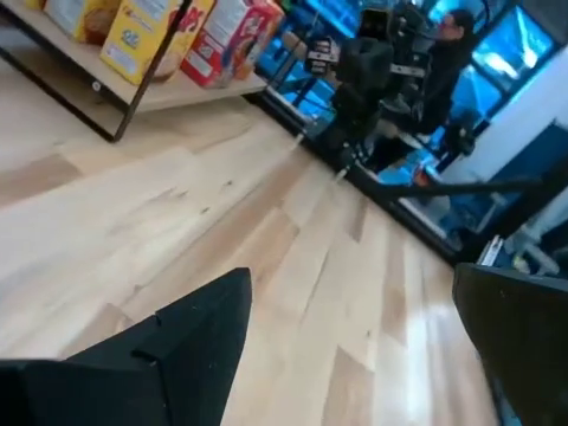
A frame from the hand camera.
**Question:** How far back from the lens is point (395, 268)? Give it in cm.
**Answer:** 61.3 cm

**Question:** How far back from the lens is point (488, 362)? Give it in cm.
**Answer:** 8.5 cm

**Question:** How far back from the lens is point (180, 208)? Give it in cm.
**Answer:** 37.5 cm

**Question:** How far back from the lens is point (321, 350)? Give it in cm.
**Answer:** 34.2 cm

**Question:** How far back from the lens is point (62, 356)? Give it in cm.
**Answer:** 20.8 cm

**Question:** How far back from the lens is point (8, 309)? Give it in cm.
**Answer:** 21.0 cm

